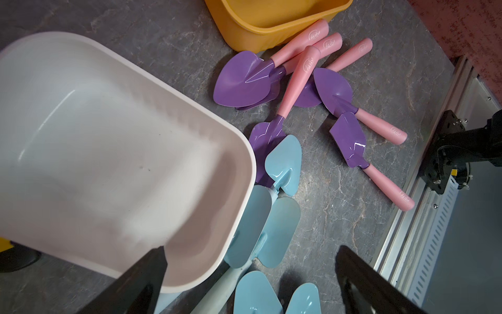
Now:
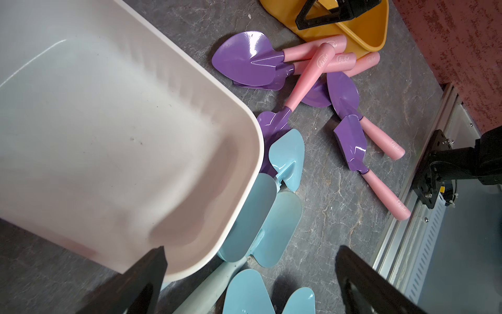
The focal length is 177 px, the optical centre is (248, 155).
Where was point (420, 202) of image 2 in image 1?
[429, 189]
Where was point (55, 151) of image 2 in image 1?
[80, 187]
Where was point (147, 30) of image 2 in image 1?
[141, 75]
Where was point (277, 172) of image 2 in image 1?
[274, 180]
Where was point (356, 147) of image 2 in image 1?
[355, 144]
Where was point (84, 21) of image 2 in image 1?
[88, 70]
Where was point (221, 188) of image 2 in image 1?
[224, 200]
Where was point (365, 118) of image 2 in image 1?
[363, 112]
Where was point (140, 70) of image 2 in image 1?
[141, 103]
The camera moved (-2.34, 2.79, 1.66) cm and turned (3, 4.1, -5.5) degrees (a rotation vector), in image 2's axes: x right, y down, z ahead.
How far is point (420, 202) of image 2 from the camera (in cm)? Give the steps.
Match in image 1: (429, 189)
Lens distortion: small
Corrected for the turn = (429, 189) rotated by (-3, -4.1, 5.5) degrees = (403, 212)
Shift in x = 403 - 420 = -17 px
Pixels from centre = 403 - 248 = 155 px
Depth = (focal length * move right - pixels from centre * move ahead) / shift = (177 * (-2.34) - 155 * 1.66) / (-17) = (-414.18 - 257.3) / (-17) = -671.48 / (-17) = 39.5 cm
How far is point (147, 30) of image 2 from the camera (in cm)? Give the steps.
Match in image 1: (141, 75)
Lens distortion: small, but non-square pixels can throw off triangulation
Depth ~ 15.8 cm
